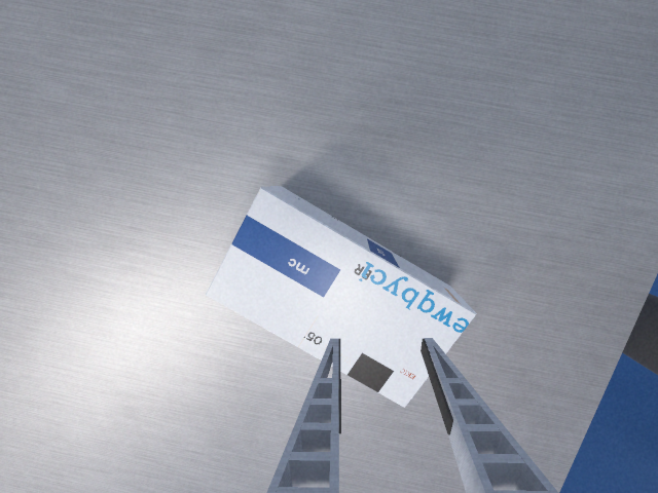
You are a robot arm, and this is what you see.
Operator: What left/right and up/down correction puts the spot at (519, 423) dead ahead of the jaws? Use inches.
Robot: 6 inches to the right, then 7 inches down
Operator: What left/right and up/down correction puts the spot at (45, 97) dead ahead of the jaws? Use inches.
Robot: 10 inches to the left, then 3 inches up
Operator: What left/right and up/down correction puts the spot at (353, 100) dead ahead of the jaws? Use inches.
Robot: 0 inches to the left, then 3 inches up
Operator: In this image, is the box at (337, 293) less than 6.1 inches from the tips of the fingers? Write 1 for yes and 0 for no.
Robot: 1
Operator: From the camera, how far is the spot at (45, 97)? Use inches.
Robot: approximately 9 inches
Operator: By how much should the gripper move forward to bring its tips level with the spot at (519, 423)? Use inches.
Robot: approximately 4 inches
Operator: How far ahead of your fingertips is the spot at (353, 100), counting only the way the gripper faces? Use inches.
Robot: approximately 7 inches
